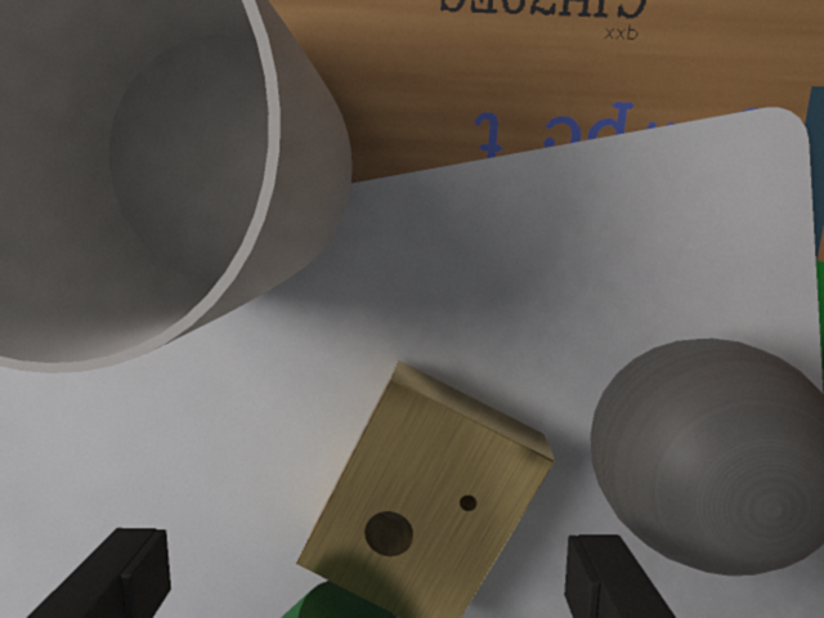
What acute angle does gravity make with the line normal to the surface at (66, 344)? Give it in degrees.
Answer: 89
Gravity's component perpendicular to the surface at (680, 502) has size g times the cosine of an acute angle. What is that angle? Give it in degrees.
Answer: 37
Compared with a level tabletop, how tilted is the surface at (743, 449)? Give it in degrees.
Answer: 23
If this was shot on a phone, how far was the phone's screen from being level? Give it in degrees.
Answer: 10
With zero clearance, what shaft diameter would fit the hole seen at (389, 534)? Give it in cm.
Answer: 1.4
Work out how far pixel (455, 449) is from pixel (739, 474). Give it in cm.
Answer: 6.9
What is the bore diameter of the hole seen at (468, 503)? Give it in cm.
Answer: 0.5
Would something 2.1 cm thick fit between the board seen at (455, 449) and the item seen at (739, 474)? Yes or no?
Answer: No
